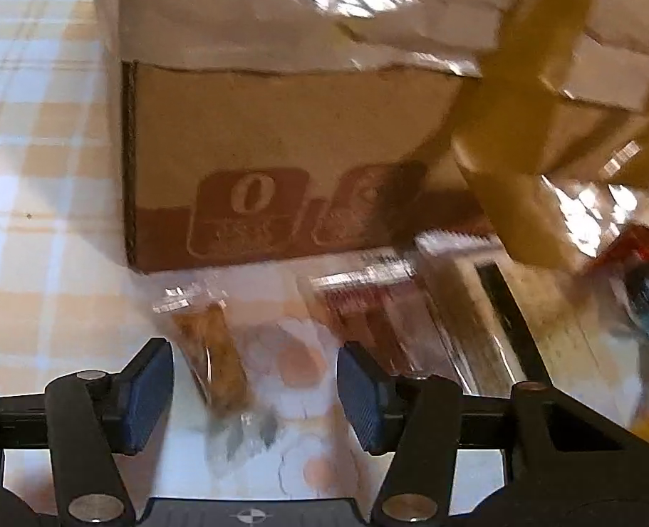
the surface at <556, 217> camera range - 155 mm
sensor-to-surface at <179, 48> distance - 108 mm
Euclidean distance the surface at <77, 287> to the surface at <229, 411> - 68 mm
the surface at <276, 411> to the surface at <179, 48> dist - 113 mm
nearest pick (the surface at <77, 287>, the surface at <251, 70>) - the surface at <251, 70>
excess range of the surface at <99, 165> relative to the surface at <229, 411> - 40 mm
depth reading for the surface at <276, 411> - 167 mm
